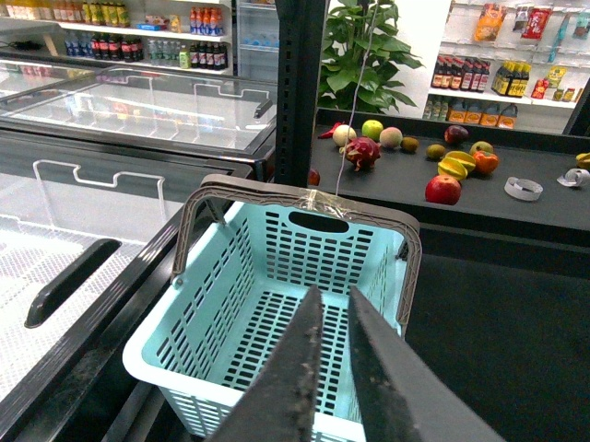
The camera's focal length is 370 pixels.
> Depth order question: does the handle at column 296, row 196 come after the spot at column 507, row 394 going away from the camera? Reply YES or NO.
NO.
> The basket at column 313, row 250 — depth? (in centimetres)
About 69.6 centimetres from the camera.
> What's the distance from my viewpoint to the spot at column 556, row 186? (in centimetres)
Looks like 123.0 centimetres.
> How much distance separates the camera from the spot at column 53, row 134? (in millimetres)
Estimated at 893 millimetres.
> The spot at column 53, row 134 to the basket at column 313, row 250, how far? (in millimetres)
Roughly 712 millimetres in a straight line.
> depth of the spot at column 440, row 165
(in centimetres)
Its depth is about 122.8 centimetres.
